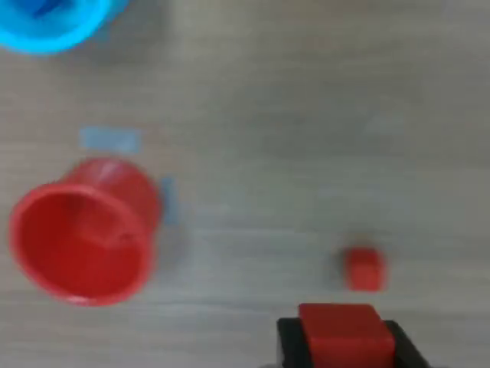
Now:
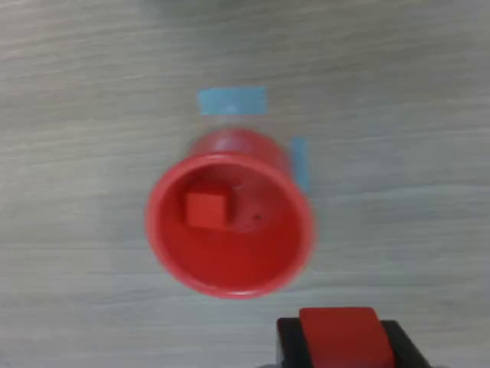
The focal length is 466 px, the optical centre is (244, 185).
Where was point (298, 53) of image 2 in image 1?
[166, 106]
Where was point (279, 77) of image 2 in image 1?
[149, 124]
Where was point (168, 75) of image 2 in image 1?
[50, 111]
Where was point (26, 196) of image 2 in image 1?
out of view
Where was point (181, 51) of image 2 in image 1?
[62, 92]
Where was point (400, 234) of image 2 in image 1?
[253, 266]
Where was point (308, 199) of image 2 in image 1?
[175, 229]
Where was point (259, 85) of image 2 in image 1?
[132, 128]
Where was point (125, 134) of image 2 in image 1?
[11, 157]
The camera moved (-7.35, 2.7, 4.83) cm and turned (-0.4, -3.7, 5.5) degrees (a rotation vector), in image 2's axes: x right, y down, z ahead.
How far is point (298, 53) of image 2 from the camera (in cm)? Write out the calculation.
Match in image 1: (166, 106)
Lens distortion: small
Without the rotation = (166, 106) rotated by (0.4, 3.7, -5.5) degrees = (189, 110)
Shift in x = 189 - 298 = -109 px
Pixels from centre = 189 - 244 = -55 px
Depth = (focal length * move right - pixels from centre * move ahead) / shift = (466 * (-7.35) - (-55) * 4.83) / (-109) = (-3425.1 - (-265.65)) / (-109) = -3159.45 / (-109) = 29.0 cm
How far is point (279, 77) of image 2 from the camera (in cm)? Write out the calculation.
Match in image 1: (149, 124)
Lens distortion: small
Without the rotation = (149, 124) rotated by (0.4, 3.7, -5.5) degrees = (174, 129)
Shift in x = 174 - 279 = -105 px
Pixels from centre = 174 - 244 = -70 px
Depth = (focal length * move right - pixels from centre * move ahead) / shift = (466 * (-7.35) - (-70) * 4.83) / (-105) = (-3425.1 - (-338.1)) / (-105) = -3087 / (-105) = 29.4 cm
